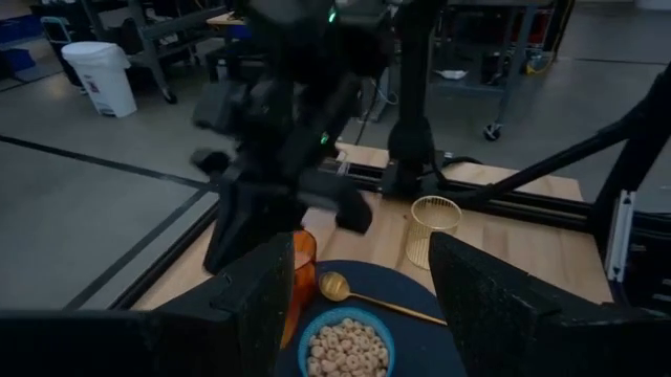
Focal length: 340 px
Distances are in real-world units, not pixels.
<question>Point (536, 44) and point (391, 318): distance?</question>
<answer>4.34 m</answer>
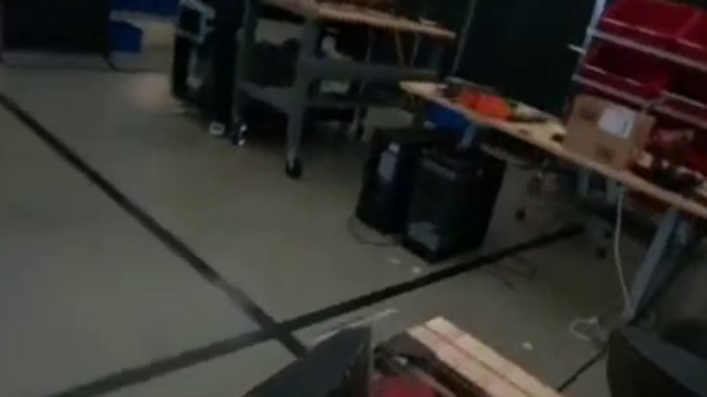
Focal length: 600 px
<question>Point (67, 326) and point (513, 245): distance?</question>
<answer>2.40 m</answer>
